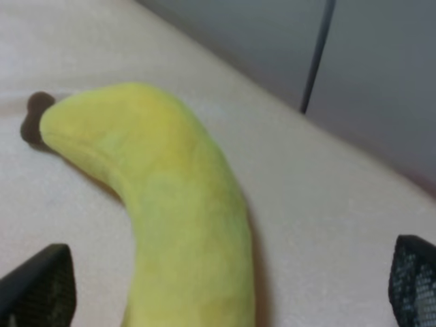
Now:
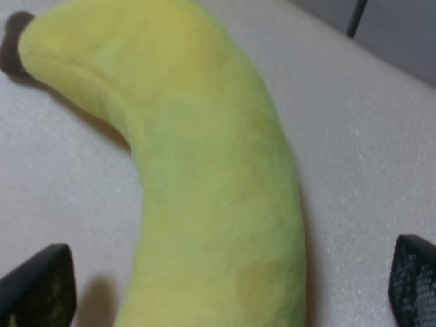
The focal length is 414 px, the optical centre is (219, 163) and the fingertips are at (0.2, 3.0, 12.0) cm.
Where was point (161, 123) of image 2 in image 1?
[150, 195]
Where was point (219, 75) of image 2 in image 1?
[193, 161]
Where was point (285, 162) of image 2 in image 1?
[238, 221]
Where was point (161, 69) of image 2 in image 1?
[150, 156]
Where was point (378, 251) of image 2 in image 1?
[320, 285]
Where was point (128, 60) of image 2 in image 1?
[126, 147]
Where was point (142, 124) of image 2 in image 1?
[135, 194]
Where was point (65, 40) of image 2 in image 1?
[78, 127]
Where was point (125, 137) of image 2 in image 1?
[122, 199]
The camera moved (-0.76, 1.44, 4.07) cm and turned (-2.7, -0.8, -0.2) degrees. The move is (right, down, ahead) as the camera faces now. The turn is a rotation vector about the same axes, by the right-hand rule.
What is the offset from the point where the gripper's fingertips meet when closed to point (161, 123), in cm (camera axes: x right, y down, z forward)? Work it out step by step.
In image 1: (150, 195)
Lens distortion: small
With the camera's turn undone = (150, 195) rotated by (2.7, 0.8, 0.2) degrees = (156, 175)
Parallax in y = 175 − 123 = 52 px
Pixels from centre = 175 − 163 = 12 px
Depth = (focal length × move down − pixels from centre × move ahead) ÷ parallax = (414 × 1.44 − 12 × 4.07) ÷ 52 = (596.16 − 48.84) ÷ 52 = 547.32 ÷ 52 = 10.5 cm
Right of the camera = (x − centre x) × depth ÷ focal length = (161 − 219) × 10.5 ÷ 414 = -1.5 cm
Down from the camera = (y − centre y) × depth ÷ focal length = (123 − 163) × 10.5 ÷ 414 = -1.0 cm
Offset = (right, down, depth) − fingertips = (-1.5, -1.0, 10.5) − (0.2, 3.0, 12.0) = (-1.7, -4.0, -1.5) cm
Would the fingertips close on that exact spot? no
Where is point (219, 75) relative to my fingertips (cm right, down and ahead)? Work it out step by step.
In image 1: (193, 161)
Lens distortion: small
With the camera's turn undone = (193, 161) rotated by (2.7, 0.8, 0.2) degrees = (199, 141)
Parallax in y = 141 − 75 = 66 px
Pixels from centre = 141 − 163 = -22 px
Depth = (focal length × move down − pixels from centre × move ahead) ÷ parallax = (414 × 1.44 − (-22) × 4.07) ÷ 66 = (596.16 − (-89.54)) ÷ 66 = 685.7 ÷ 66 = 10.4 cm
Right of the camera = (x − centre x) × depth ÷ focal length = (219 − 219) × 10.4 ÷ 414 = 0.0 cm
Down from the camera = (y − centre y) × depth ÷ focal length = (75 − 163) × 10.4 ÷ 414 = -2.2 cm
Offset = (right, down, depth) − fingertips = (0.0, -2.2, 10.4) − (0.2, 3.0, 12.0) = (-0.2, -5.2, -1.6) cm
Would the fingertips close on that exact spot? no
